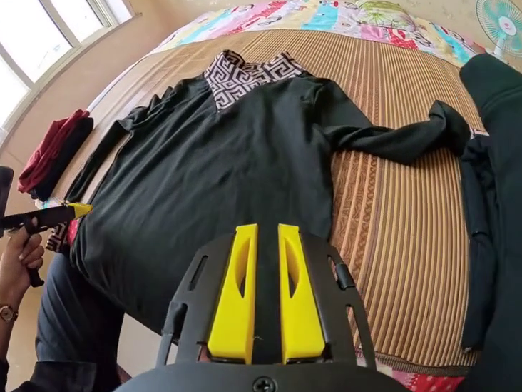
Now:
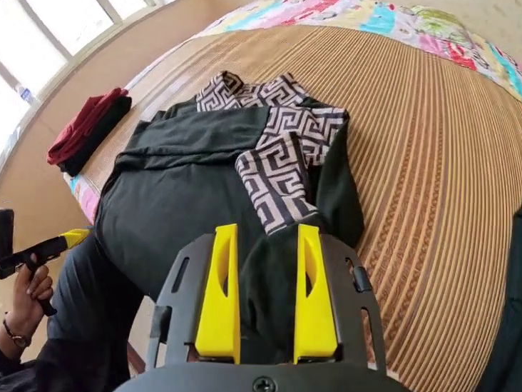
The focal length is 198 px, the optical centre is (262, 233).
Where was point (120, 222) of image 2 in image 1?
[93, 232]
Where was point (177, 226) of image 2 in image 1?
[144, 225]
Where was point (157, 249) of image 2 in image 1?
[128, 249]
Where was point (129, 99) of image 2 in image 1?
[91, 120]
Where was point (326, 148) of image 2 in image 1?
moved
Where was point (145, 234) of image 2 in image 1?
[116, 238]
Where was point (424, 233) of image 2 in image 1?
[369, 194]
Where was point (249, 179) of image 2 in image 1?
moved
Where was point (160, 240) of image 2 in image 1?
[130, 241]
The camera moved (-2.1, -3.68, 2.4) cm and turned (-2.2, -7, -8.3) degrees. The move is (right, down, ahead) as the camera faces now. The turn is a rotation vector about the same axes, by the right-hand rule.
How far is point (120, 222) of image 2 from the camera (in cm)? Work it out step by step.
In image 1: (93, 232)
Lens distortion: too large to triangulate
Depth ≈ 31.0 cm
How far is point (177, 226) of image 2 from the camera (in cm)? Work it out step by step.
In image 1: (144, 225)
Lens distortion: too large to triangulate
Depth ≈ 27.0 cm
